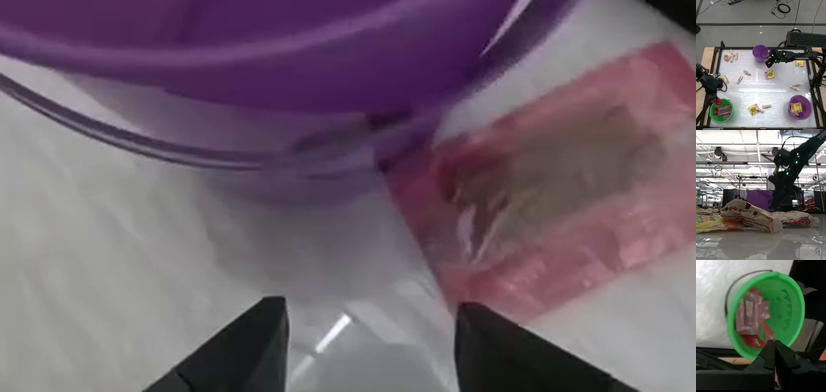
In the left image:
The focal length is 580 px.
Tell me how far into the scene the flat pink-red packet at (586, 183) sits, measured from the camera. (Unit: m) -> Maybe 0.19 metres.
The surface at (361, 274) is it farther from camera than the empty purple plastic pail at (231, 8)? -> nope
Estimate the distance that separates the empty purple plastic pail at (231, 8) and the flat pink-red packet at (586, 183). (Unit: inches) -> approx 5 inches
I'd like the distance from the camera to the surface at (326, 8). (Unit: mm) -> The surface at (326, 8) sits about 212 millimetres away.
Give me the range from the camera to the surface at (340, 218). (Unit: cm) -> Somewhere near 19 centimetres.
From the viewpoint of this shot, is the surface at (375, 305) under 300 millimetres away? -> yep
